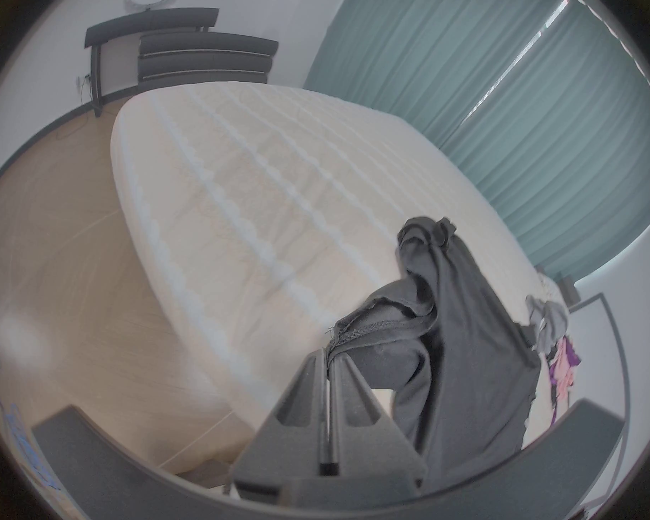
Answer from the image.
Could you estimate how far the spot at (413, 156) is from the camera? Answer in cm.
52.0cm.

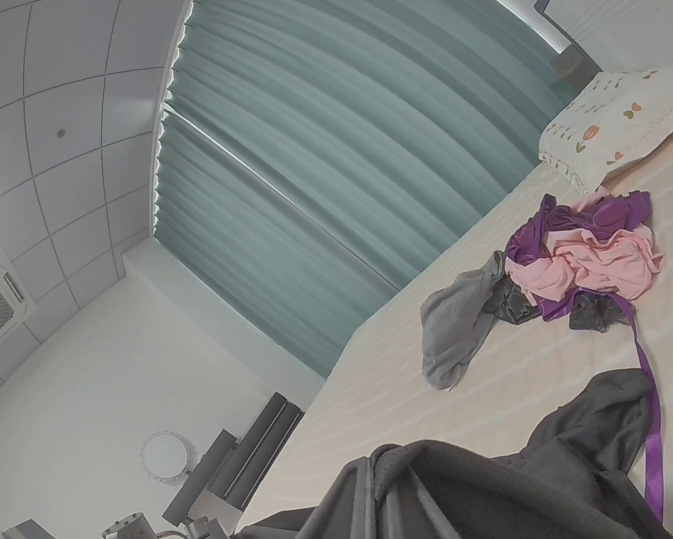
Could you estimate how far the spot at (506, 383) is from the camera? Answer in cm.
33.8cm.

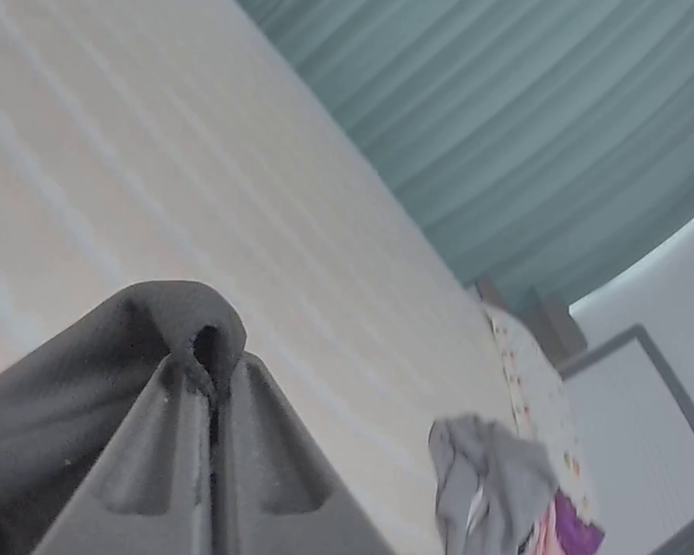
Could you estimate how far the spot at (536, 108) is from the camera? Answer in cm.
135.5cm.

